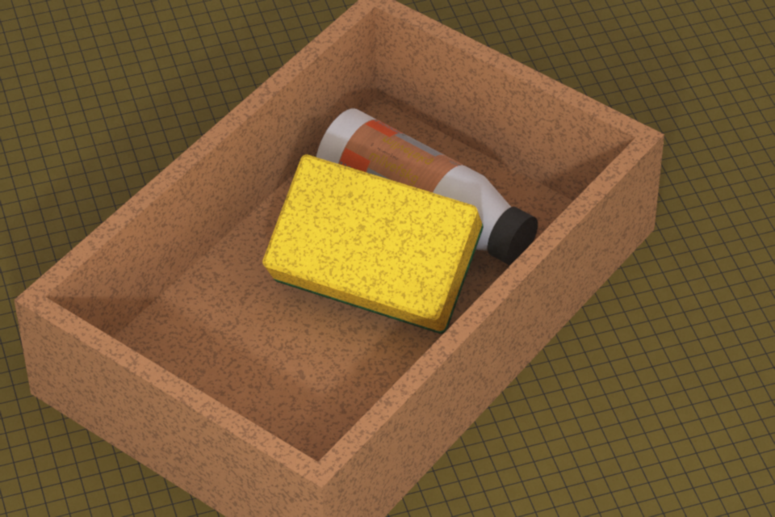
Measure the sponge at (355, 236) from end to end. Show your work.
Physical span ≈ 10.6 cm
Edge pixels: (280, 213), (467, 272)
Apparent span = √((467 − 280)² + (272 − 213)²) = 196 px
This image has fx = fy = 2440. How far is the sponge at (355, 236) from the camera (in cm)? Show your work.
Distance = focal length × physical span ÷ apparent span = 2440 × 10.6 ÷ 196 = 132.0 cm
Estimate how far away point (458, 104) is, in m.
1.405
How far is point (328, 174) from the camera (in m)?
1.318
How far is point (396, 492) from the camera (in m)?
1.244
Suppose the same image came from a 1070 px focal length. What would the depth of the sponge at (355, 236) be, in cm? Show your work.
Distance = focal length × physical span ÷ apparent span = 1070 × 10.6 ÷ 196 = 57.9 cm
